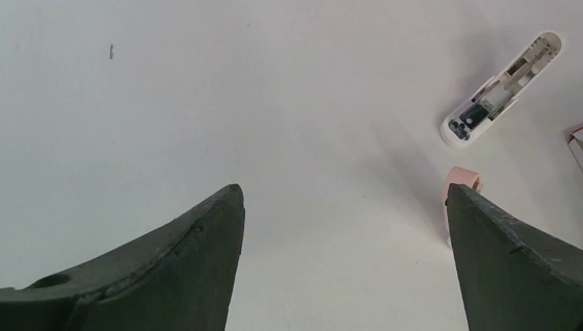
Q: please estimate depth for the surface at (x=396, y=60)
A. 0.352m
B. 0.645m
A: A
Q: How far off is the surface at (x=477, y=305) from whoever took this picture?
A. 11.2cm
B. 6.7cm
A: A
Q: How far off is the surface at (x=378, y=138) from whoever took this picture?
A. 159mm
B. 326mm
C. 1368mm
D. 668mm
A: B
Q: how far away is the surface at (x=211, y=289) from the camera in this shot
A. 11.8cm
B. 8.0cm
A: A
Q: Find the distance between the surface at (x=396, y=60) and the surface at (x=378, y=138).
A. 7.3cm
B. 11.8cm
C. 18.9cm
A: A
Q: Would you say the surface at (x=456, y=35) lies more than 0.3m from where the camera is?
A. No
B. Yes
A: B
